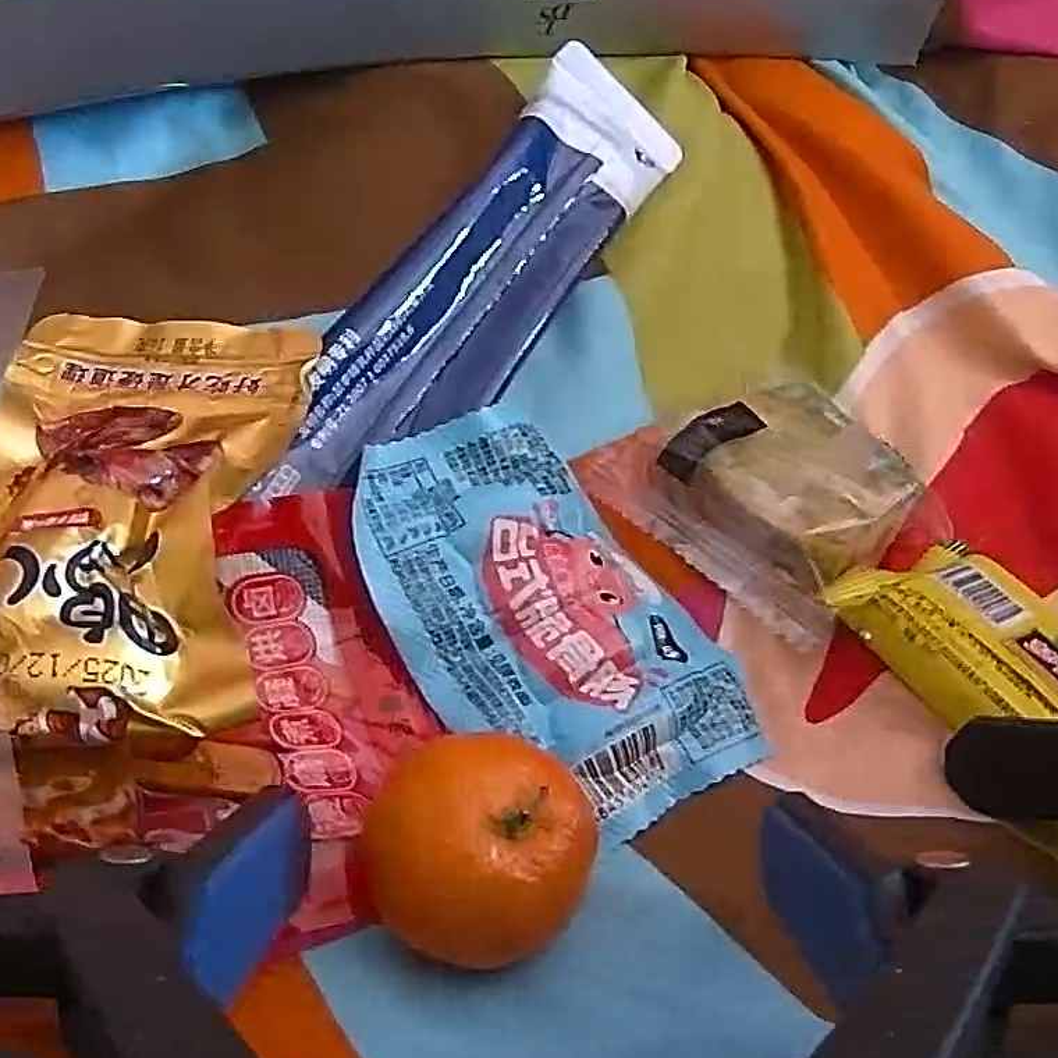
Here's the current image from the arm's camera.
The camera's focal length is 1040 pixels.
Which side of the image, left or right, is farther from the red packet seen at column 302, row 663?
Right.
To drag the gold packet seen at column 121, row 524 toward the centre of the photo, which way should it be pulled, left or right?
Right.
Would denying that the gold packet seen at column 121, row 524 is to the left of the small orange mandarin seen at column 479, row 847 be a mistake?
Yes.
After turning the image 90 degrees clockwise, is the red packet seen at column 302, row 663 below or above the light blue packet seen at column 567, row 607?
Above.
